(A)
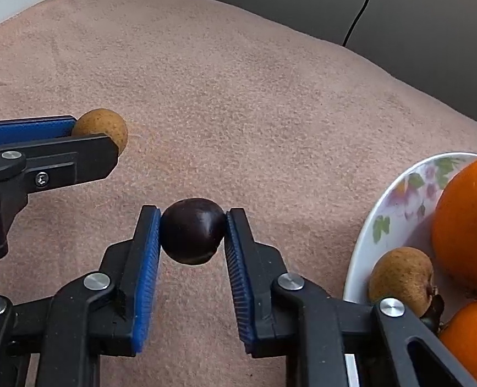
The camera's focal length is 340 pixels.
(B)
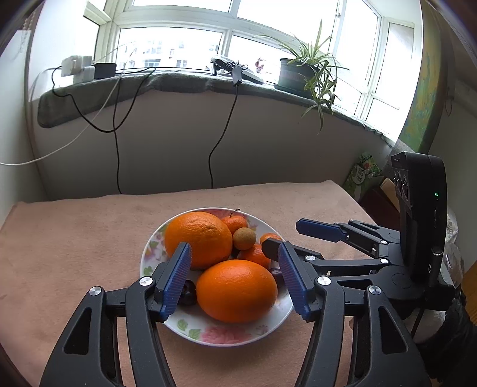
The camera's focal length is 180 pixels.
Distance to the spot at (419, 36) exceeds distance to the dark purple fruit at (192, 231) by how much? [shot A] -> 8.2 inches
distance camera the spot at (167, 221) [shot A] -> 4.5 inches
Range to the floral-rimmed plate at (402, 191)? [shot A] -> 5.9 inches
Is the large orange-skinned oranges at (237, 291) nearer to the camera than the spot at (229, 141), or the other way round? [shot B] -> the large orange-skinned oranges at (237, 291)
